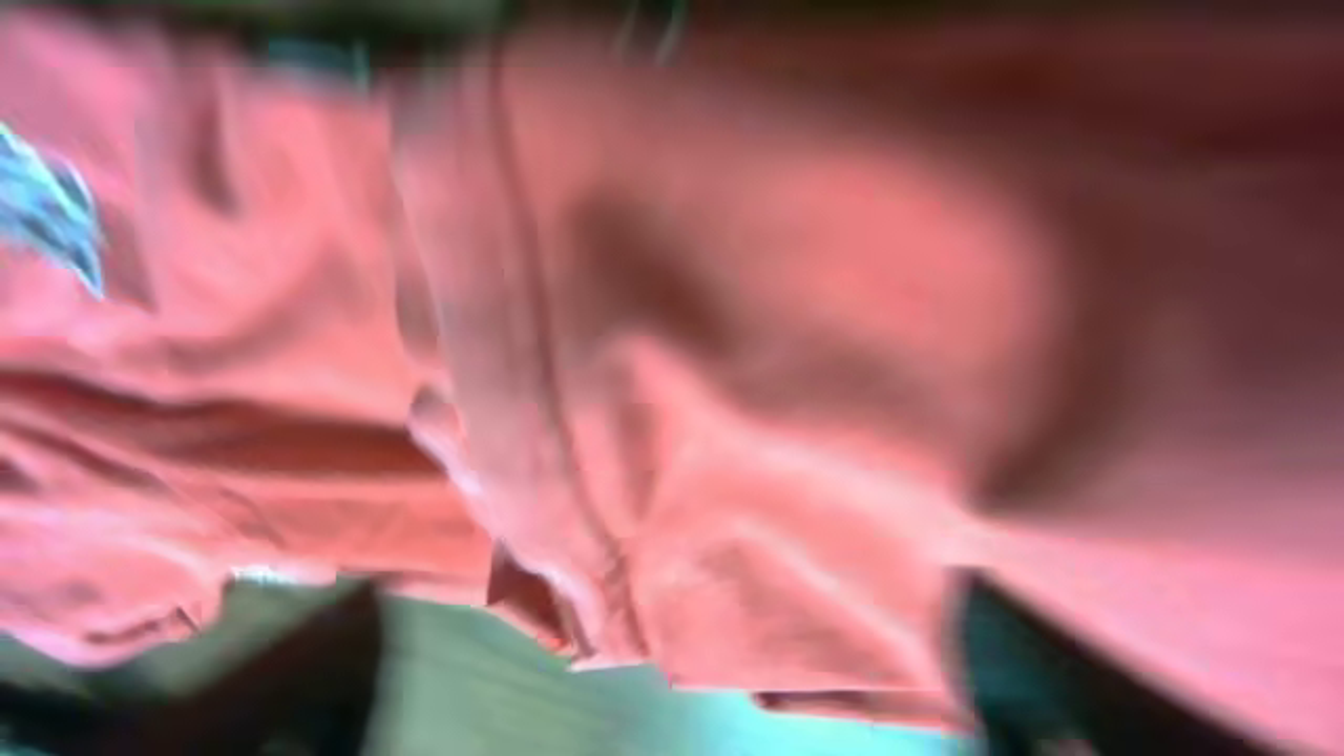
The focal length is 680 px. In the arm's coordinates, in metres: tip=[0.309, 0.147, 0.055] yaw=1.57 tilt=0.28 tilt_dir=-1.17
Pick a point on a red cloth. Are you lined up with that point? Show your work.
Red cloth: pixel (733, 421)
Where the gripper would land: (746, 384)
Offset right in the picture ≈ -0.002 m
Offset up in the picture ≈ -0.010 m
Picture right, in the arm's axes = (cos(yaw), sin(yaw)) = (cos(1.57), sin(1.57)) = (0.001, 1.000)
Picture up, in the arm's axes = (-sin(yaw), cos(yaw)) = (-1.000, 0.001)
Move = offset right * picture right + offset up * picture up = -0.002 * (0.001, 1.000) + (-0.010) * (-1.000, 0.001) = (0.010, -0.002) m
New position = tip + move = (0.309, 0.147) + (0.010, -0.002) = (0.319, 0.145) m
Distance to move = sqrt(0.010^2 + (-0.002)^2) = 0.010 m
Lined up (within 0.02 m)? 0.010 < 0.02, so yes
